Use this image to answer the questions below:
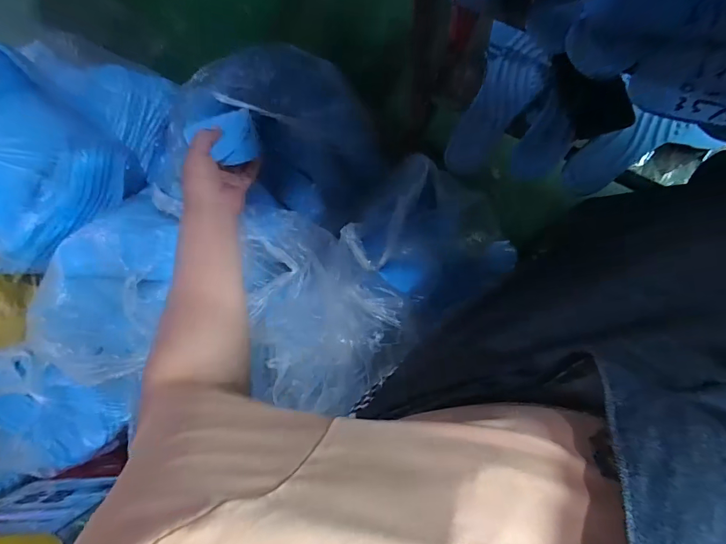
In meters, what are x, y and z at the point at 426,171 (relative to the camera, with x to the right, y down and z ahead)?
(0.097, -0.153, 0.559)

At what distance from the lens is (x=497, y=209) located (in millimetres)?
598

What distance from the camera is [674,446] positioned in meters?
0.18

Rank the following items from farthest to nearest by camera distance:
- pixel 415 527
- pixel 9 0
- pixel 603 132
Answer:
pixel 9 0 → pixel 603 132 → pixel 415 527

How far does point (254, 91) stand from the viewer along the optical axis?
25.31 inches

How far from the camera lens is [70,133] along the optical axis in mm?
650

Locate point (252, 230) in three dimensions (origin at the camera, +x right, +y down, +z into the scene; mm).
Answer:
(-180, -68, 607)

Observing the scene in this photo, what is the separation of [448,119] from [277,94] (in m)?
0.30

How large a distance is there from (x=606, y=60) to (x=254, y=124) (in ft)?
1.69

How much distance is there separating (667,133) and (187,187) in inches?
24.04

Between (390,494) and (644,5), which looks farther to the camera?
(644,5)

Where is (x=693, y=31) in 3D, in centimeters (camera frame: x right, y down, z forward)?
(27.1, -19.8, 30.2)

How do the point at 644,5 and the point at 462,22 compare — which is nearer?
the point at 644,5

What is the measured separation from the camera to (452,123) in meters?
0.56

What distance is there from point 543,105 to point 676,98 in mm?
214

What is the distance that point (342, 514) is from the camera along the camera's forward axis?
6.06 inches

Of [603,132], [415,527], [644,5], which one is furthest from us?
[603,132]

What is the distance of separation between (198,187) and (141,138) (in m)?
0.41

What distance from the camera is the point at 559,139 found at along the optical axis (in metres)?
0.52

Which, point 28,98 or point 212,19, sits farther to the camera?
point 212,19

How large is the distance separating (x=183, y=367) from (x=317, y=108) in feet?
1.73

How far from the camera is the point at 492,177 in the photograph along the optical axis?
583mm

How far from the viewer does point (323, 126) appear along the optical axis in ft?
2.21
